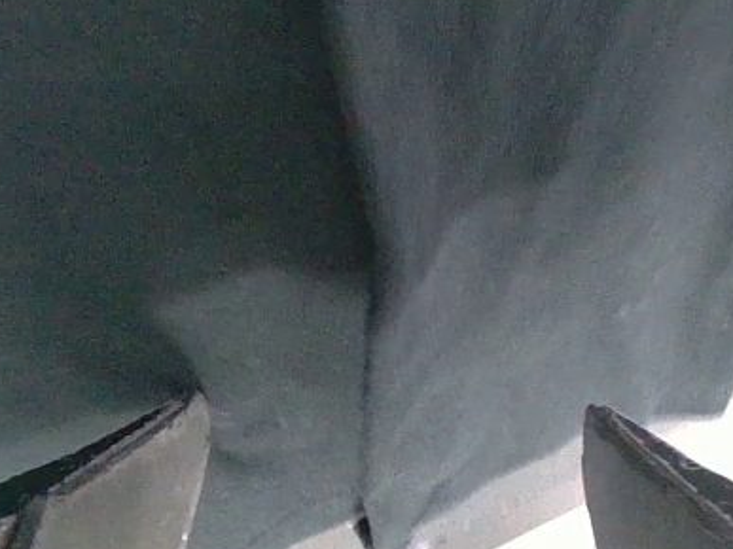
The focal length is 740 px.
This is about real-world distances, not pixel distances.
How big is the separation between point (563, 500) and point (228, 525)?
161mm

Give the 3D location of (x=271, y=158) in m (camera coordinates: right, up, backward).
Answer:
(-0.015, 0.019, -0.125)

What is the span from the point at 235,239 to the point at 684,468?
84 mm

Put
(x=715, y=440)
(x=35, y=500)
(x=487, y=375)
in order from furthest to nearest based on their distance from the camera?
(x=715, y=440) > (x=487, y=375) > (x=35, y=500)

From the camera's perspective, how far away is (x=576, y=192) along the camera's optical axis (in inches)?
6.28

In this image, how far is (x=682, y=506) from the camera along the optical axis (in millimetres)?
88

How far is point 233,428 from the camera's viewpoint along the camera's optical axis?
0.178 meters

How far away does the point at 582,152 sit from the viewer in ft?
0.496

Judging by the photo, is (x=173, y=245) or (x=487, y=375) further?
(x=487, y=375)

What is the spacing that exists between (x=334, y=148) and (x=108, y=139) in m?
0.036

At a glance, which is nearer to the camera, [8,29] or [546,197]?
[8,29]

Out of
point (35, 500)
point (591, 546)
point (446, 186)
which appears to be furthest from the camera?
point (591, 546)

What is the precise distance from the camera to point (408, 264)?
0.153 metres

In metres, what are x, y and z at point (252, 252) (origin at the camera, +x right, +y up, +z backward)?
(-0.021, 0.004, -0.140)

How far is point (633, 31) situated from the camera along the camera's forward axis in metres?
0.132

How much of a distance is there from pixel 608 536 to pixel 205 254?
87mm

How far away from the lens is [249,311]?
152 millimetres

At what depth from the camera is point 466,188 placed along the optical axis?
5.78 inches

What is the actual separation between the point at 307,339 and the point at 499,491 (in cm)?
13.0

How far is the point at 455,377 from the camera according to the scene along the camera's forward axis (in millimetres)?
190

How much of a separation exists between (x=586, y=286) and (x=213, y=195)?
103 mm

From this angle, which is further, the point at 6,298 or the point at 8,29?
the point at 6,298

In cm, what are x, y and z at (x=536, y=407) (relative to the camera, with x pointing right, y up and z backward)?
(5.3, -4.1, -22.4)
